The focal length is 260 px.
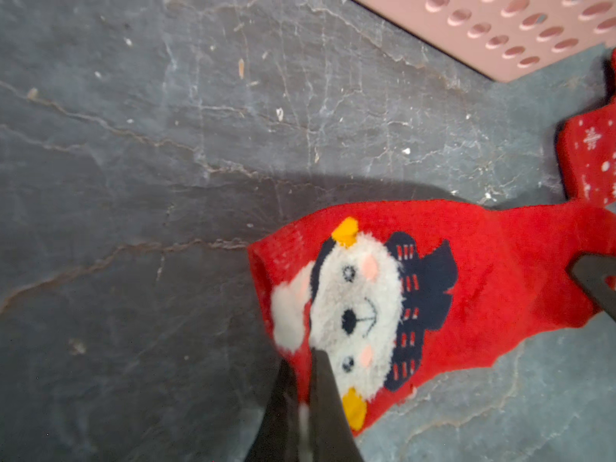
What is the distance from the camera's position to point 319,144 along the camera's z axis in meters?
0.11

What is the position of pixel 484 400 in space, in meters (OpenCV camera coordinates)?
(0.106, 0.096, 0.161)

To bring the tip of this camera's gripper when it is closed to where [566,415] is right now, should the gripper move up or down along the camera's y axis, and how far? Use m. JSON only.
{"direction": "down", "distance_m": 0.083}

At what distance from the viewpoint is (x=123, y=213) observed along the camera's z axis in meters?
0.08

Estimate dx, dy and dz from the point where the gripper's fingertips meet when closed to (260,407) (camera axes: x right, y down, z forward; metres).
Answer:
(-0.017, 0.016, 0.005)

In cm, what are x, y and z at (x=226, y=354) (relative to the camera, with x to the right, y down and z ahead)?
(-3.0, 4.3, 9.7)

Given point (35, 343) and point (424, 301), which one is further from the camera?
point (424, 301)

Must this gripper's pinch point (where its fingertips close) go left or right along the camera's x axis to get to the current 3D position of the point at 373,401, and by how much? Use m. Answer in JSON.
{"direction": "right", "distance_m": 0.026}

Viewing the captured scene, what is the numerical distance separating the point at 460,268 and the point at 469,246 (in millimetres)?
14

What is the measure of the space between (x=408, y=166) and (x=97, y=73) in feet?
0.44

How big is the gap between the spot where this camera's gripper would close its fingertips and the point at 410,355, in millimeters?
48

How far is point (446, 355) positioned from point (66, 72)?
0.19 metres

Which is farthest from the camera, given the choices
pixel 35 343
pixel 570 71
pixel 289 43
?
pixel 570 71

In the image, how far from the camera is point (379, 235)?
111 millimetres

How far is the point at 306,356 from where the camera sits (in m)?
0.09

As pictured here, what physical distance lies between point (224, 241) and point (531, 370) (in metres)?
0.22

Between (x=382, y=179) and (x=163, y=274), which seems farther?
(x=382, y=179)

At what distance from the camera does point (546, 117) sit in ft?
0.66

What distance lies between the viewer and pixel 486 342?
0.15m

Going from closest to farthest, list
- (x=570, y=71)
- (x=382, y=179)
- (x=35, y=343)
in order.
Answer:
(x=35, y=343) < (x=382, y=179) < (x=570, y=71)

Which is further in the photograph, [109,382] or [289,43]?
[289,43]

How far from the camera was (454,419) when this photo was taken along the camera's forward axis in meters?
0.15

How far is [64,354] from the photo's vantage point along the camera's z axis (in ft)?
0.25

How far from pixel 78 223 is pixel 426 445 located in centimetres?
18.1

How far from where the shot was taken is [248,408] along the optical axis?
100 millimetres

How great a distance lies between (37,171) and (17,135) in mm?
10

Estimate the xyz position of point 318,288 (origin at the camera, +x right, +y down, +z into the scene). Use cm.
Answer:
(0.4, 1.9, 9.3)
